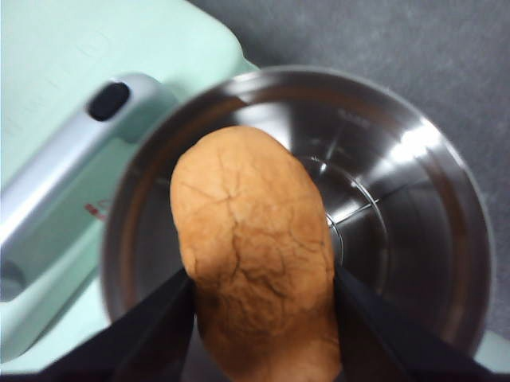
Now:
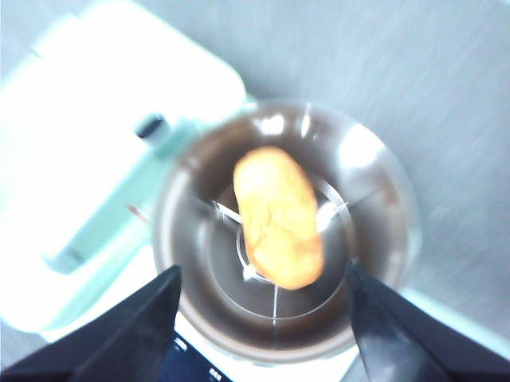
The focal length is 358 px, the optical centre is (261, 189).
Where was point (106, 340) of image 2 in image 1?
on the gripper
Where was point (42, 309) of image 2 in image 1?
out of view
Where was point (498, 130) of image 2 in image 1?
out of view
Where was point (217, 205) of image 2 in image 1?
hidden
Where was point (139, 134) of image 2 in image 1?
[93, 110]
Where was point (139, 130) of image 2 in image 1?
[92, 104]
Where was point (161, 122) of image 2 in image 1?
[123, 91]
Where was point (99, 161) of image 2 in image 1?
[38, 149]
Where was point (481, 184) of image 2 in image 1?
out of view
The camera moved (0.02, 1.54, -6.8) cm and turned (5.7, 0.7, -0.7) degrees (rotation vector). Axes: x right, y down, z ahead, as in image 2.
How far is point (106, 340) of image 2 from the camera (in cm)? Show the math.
In image 1: it moves with the camera, so can't triangulate
Depth by eye ≈ 7.7 cm
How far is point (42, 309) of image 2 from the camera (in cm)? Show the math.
In image 1: out of view, so can't triangulate
Depth by eye ≈ 25.3 cm
